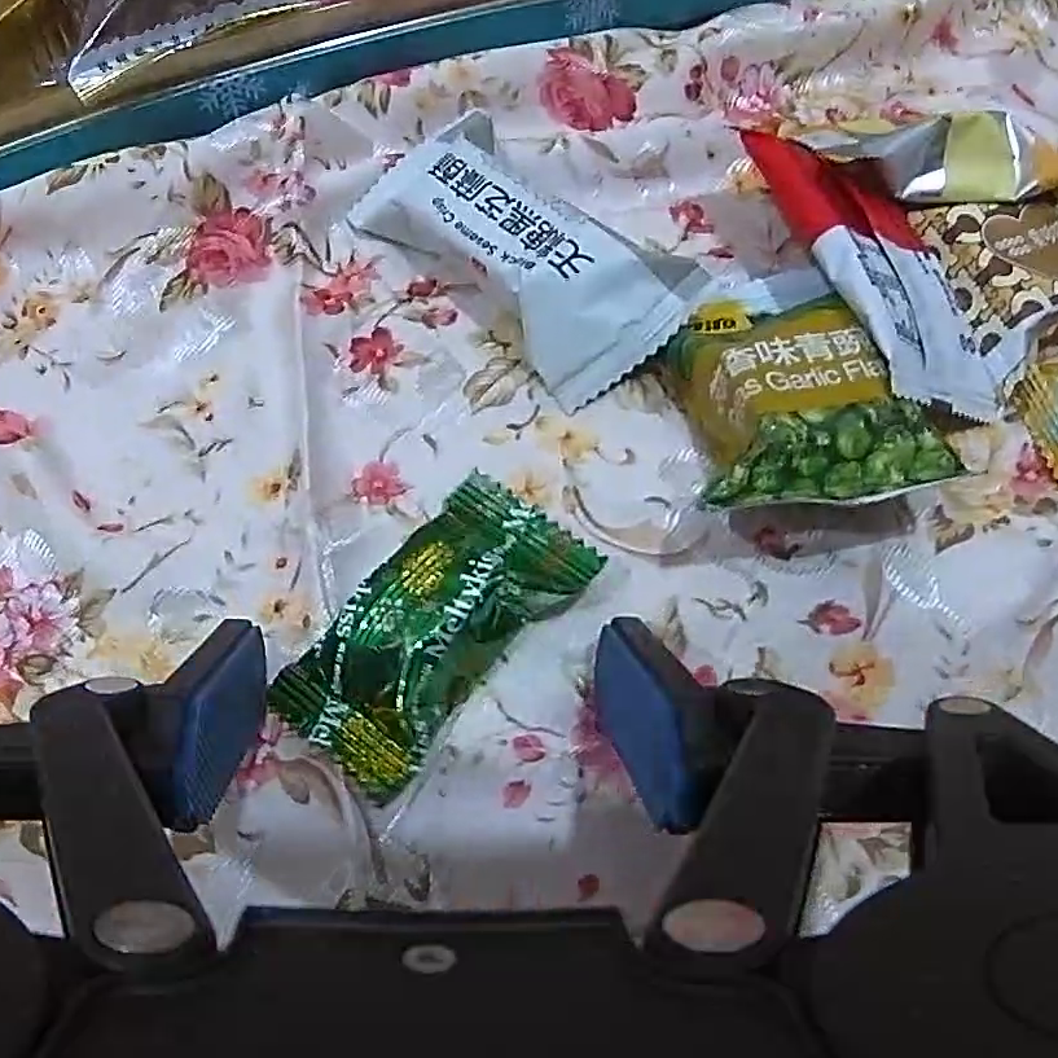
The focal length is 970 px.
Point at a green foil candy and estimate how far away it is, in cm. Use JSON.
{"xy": [434, 633], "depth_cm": 16.2}
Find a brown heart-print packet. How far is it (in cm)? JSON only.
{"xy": [1026, 254], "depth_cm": 19.0}
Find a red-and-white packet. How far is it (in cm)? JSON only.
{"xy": [876, 279], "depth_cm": 17.3}
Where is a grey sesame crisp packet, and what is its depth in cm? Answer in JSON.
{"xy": [535, 258], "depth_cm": 19.3}
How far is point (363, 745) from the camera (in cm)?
15.4
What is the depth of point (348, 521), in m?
0.187
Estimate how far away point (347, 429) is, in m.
0.199
